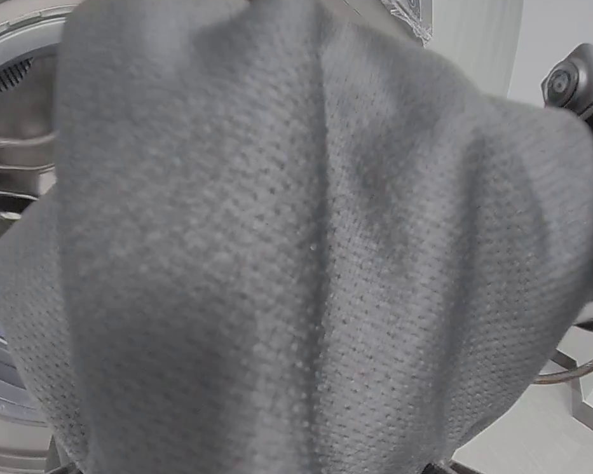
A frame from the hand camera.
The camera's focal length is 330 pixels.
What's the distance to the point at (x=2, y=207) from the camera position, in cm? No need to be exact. 35
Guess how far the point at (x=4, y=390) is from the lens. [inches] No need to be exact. 7
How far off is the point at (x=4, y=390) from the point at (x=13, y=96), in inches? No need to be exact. 15
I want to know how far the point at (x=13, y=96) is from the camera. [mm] 332
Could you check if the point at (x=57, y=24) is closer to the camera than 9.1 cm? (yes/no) no
